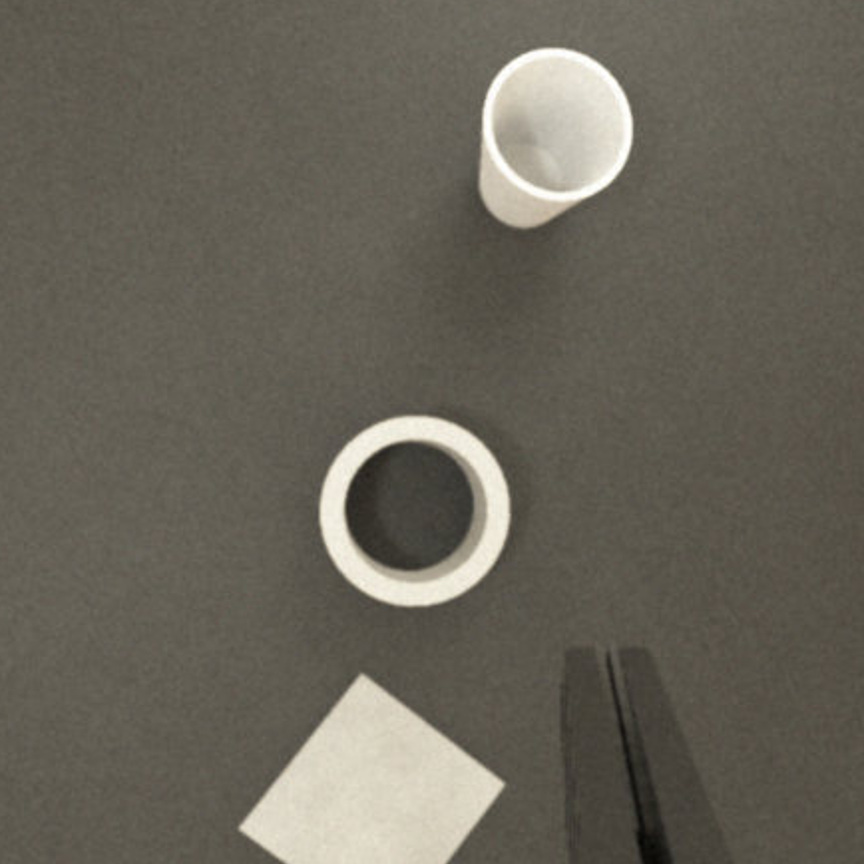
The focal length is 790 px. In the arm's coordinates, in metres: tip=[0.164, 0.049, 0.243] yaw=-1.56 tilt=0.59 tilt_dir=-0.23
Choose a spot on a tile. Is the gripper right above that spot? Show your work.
Tile: pixel (373, 805)
Spot straight below the gripper: (422, 523)
Gap right in the image ~ -0.031 m
Gap up in the image ~ -0.160 m
Image right, in the arm's axes = (cos(yaw), sin(yaw)) = (cos(-1.56), sin(-1.56)) = (0.011, -1.000)
Image up, in the arm's axes = (-sin(yaw), cos(yaw)) = (1.000, 0.011)
Move = gap right * image right + gap up * image up = -0.031 * (0.011, -1.000) + (-0.160) * (1.000, 0.011) = (-0.160, 0.029) m
Target = tip + move = (0.164, 0.049) + (-0.160, 0.029) = (0.004, 0.078) m
Length of the move = sqrt((-0.160)**2 + 0.029**2) = 0.163 m
Lined up (within 0.02 m)? 0.163 >= 0.02, so no
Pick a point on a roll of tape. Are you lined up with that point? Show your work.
Roll of tape: pixel (462, 558)
Spot straight below the gripper: (422, 523)
Gap right in the image ~ 0.019 m
Gap up in the image ~ -0.017 m
Image right, in the arm's axes = (cos(yaw), sin(yaw)) = (cos(-1.56), sin(-1.56)) = (0.011, -1.000)
Image up, in the arm's axes = (-sin(yaw), cos(yaw)) = (1.000, 0.011)
Move = gap right * image right + gap up * image up = 0.019 * (0.011, -1.000) + (-0.017) * (1.000, 0.011) = (-0.017, -0.019) m
Target = tip + move = (0.164, 0.049) + (-0.017, -0.019) = (0.147, 0.030) m
Length of the move = sqrt((-0.017)**2 + (-0.019)**2) = 0.025 m
Lined up (within 0.02 m)? 0.025 >= 0.02, so no
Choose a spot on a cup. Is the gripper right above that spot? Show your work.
Cup: pixel (550, 136)
Spot straight below the gripper: (422, 523)
Gap right in the image ~ 0.076 m
Gap up in the image ~ 0.224 m
Image right, in the arm's axes = (cos(yaw), sin(yaw)) = (cos(-1.56), sin(-1.56)) = (0.011, -1.000)
Image up, in the arm's axes = (-sin(yaw), cos(yaw)) = (1.000, 0.011)
Move = gap right * image right + gap up * image up = 0.076 * (0.011, -1.000) + 0.224 * (1.000, 0.011) = (0.225, -0.074) m
Target = tip + move = (0.164, 0.049) + (0.225, -0.074) = (0.389, -0.025) m
Length of the move = sqrt(0.225**2 + (-0.074)**2) = 0.237 m
Lined up (within 0.02 m)? 0.237 >= 0.02, so no
